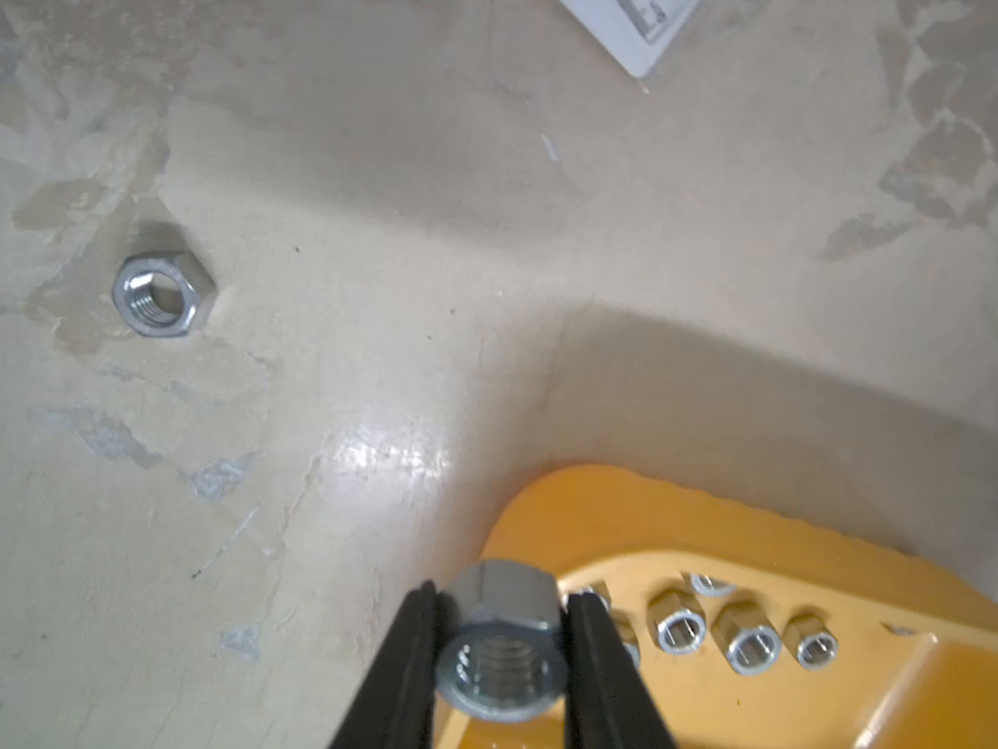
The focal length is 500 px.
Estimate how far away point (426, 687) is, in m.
0.070
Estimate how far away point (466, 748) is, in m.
0.219
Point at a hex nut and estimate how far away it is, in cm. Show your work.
Location: (675, 614)
Opposite edges: (662, 593), (691, 651)
Apparent span = sqrt((691 - 662)**2 + (651 - 593)**2) = 65 px
True span ~ 2.6 cm
Depth = focal length * true span / apparent span = 500 * 2.6 / 65 = 20.0 cm
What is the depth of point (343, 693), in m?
0.210
